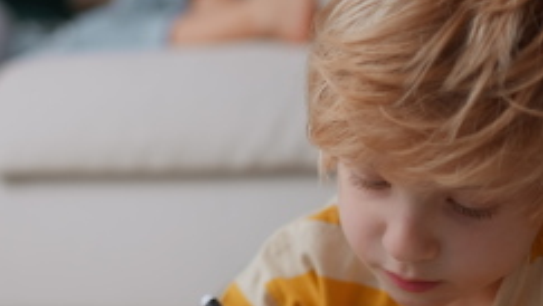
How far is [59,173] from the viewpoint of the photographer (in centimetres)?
159

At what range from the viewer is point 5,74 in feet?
5.41

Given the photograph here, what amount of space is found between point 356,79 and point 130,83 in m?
0.94

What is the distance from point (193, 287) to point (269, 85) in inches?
11.1

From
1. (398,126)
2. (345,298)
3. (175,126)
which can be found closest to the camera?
(398,126)

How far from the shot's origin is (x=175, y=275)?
1549mm

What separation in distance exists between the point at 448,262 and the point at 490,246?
0.03 m

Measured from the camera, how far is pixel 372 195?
66cm

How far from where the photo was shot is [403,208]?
0.65 meters

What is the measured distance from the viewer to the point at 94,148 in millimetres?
1557

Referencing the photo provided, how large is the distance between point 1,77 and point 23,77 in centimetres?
5

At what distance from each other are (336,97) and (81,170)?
3.14 ft

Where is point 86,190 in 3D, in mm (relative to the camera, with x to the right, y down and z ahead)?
(-253, 52, 1596)

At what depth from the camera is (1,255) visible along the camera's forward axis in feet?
5.32

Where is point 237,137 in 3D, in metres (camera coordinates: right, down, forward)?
(-0.04, -0.02, 1.50)

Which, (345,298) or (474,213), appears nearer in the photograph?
(474,213)

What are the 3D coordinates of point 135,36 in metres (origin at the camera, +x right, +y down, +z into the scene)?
(-0.21, -0.18, 1.84)

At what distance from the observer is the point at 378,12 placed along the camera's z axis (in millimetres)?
651

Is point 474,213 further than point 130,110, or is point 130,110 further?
point 130,110

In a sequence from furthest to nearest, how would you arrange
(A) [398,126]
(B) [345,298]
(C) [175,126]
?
1. (C) [175,126]
2. (B) [345,298]
3. (A) [398,126]

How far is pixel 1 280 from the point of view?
1.62 meters

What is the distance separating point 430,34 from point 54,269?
3.47 feet
